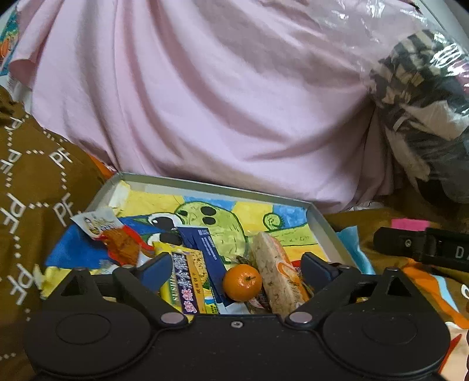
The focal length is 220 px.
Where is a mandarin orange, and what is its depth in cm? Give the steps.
Location: (241, 282)
Edges: (224, 292), (260, 274)
Apparent span = √((260 − 224)² + (292 − 274)²) = 40 px
Physical span ≈ 3.8 cm
Distance from the camera = focal length × physical span / apparent span = 220 × 3.8 / 40 = 20.9 cm
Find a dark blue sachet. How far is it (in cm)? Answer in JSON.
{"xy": [209, 252], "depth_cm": 26.1}
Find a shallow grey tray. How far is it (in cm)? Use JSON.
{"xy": [205, 185], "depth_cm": 36.1}
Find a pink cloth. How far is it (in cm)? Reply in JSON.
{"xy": [205, 88], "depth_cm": 34.8}
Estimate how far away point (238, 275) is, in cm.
19.8
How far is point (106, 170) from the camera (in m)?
0.308
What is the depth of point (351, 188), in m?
0.448
